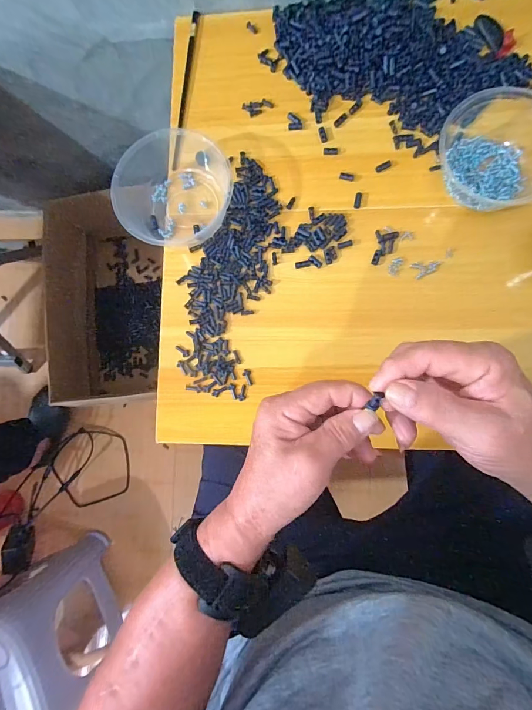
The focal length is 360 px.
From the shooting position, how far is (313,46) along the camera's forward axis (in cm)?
45.9

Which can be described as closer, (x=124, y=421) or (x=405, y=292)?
(x=405, y=292)

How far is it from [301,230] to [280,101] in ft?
0.594

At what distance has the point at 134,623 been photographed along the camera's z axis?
25.5 cm

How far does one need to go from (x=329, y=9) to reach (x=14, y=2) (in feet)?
1.459

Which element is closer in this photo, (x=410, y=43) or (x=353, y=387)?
(x=353, y=387)

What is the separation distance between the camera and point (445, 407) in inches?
8.27

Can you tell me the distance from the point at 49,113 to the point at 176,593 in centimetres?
86.7

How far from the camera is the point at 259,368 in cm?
44.8

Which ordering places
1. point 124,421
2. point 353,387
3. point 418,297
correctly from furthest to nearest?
point 124,421 → point 418,297 → point 353,387

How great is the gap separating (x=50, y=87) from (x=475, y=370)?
2.677 ft

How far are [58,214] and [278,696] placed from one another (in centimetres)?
100.2

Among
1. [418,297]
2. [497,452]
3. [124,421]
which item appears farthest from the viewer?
[124,421]

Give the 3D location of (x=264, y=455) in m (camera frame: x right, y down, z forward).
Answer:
(-0.001, 0.068, 0.242)

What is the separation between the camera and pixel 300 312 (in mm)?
452

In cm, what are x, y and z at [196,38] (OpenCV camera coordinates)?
(-9.6, -43.7, 49.9)

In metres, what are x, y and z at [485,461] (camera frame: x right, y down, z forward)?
(0.128, 0.062, 0.211)

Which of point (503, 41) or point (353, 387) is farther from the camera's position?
point (503, 41)

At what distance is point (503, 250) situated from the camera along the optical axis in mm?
419

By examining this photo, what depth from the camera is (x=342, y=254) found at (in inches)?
17.73

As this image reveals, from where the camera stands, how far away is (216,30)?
49.9 cm

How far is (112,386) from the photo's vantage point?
98.9cm

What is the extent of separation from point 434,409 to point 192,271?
0.348m
